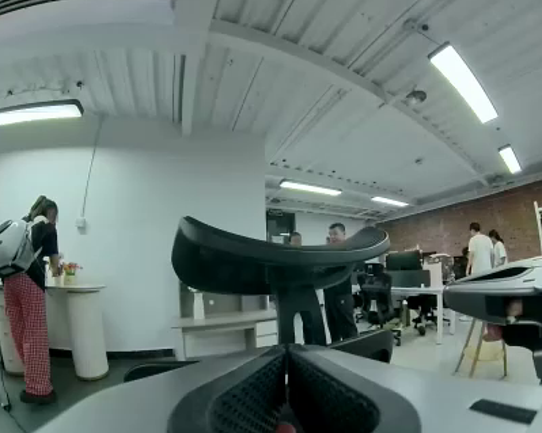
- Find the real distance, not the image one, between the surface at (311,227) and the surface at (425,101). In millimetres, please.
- They're about 3207 millimetres apart.
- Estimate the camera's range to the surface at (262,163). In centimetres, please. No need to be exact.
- The surface at (262,163) sits about 267 centimetres away.
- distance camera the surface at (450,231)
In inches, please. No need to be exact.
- The surface at (450,231) sits about 164 inches away.
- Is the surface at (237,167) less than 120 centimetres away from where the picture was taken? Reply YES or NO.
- NO
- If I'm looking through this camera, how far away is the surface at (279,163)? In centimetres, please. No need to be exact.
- The camera is 354 centimetres from the surface at (279,163).
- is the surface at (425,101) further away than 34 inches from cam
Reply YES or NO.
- YES
